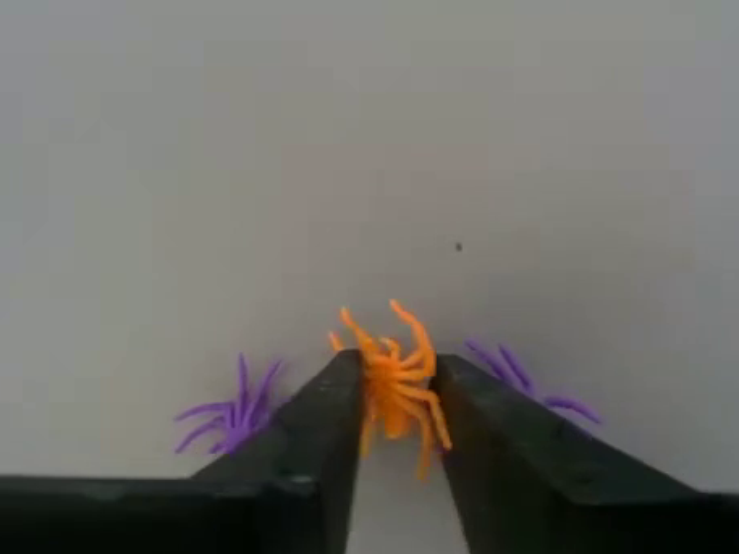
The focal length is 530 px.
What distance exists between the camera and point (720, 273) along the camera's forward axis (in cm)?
9.5

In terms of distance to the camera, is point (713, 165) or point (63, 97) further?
point (63, 97)

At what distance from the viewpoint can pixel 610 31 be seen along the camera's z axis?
0.10 meters

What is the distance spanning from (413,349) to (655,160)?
5.6cm

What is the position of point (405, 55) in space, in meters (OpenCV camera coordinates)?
(0.007, -0.044, 0.105)

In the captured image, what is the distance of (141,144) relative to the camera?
114mm

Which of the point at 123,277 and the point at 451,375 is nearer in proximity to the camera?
the point at 451,375

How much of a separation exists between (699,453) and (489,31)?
0.09 metres

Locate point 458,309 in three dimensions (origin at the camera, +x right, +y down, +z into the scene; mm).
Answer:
(17, 6, 102)

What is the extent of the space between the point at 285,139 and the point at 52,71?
6.1 cm

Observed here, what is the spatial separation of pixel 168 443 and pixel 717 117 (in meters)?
0.12

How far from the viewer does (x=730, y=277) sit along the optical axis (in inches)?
3.75

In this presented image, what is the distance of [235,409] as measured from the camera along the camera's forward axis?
0.11 meters

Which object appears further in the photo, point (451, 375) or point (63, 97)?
point (63, 97)

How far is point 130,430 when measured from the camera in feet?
0.37

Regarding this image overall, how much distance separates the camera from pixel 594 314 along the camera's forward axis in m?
0.10

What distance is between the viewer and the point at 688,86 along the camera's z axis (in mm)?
97

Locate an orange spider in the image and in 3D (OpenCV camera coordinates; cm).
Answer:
(393, 385), at (0.4, 2.0, 9.9)
